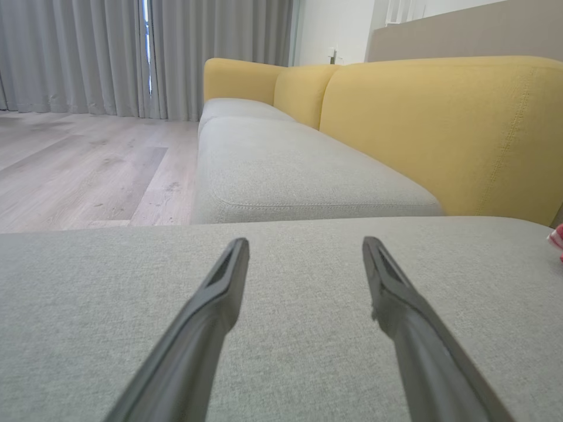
**Question:** Give the 3D distance separating the wooden floor at [46, 170] and the surface at [506, 251]. A rough figure will do. If something is missing from the image, reply 'NOT_FOUND'.
**Answer:** ~191 cm

**Question:** Which is closest to the camera between the surface at [370, 53] and the surface at [48, 368]?
**Answer:** the surface at [48, 368]

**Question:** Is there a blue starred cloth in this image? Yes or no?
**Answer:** no

**Question:** Roughly how far is the surface at [298, 179] from the surface at [268, 208] in the actual scene? A rough figure will do.
**Answer:** ~11 cm

**Question:** How far is it from the yellow backrest at [456, 129] over to the surface at [379, 85]? A rough figure will do. If something is missing from the image, reply 'NOT_FOUND'.
**Answer:** ~43 cm

